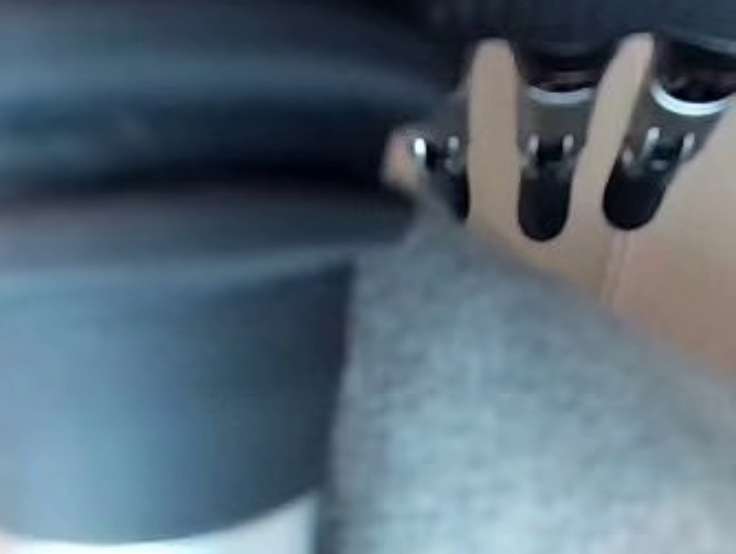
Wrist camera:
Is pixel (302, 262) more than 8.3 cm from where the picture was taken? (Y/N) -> N.
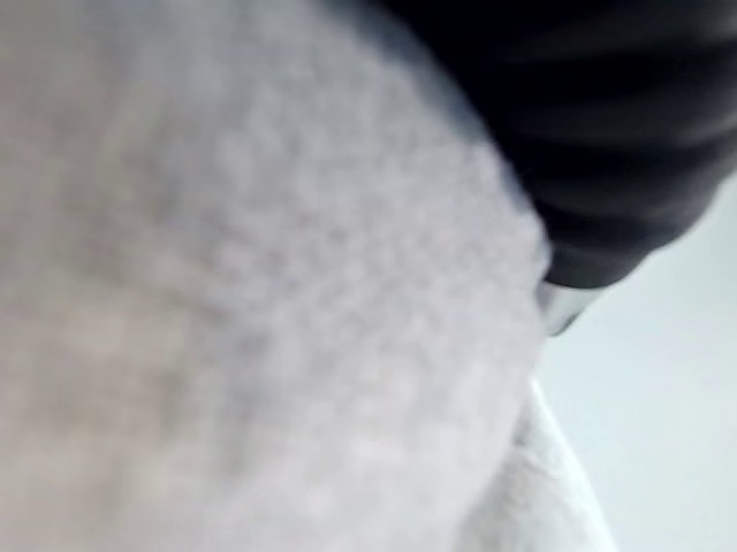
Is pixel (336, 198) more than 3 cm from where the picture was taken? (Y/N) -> Y.
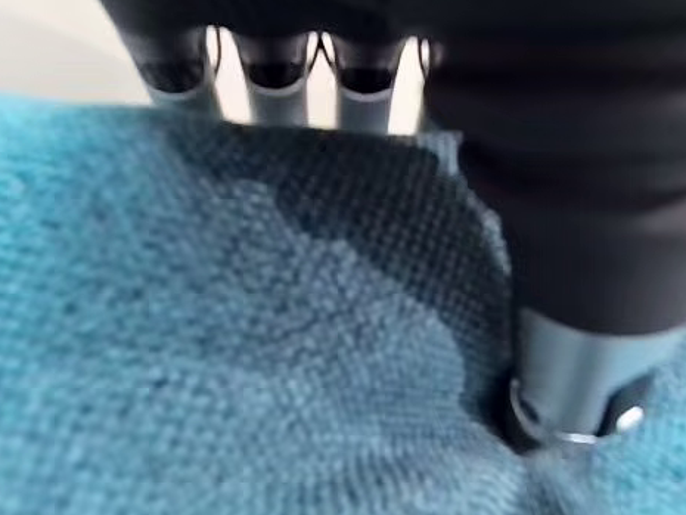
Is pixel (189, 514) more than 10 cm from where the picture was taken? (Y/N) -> N.
